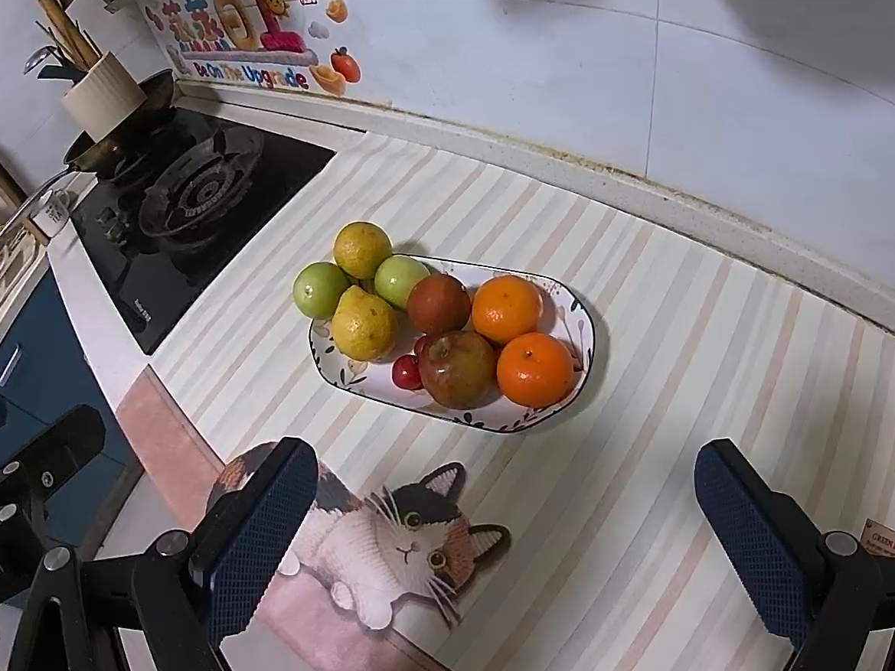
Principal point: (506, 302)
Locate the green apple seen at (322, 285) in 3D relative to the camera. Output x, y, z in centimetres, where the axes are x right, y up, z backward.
(-16.4, 2.3, -40.8)
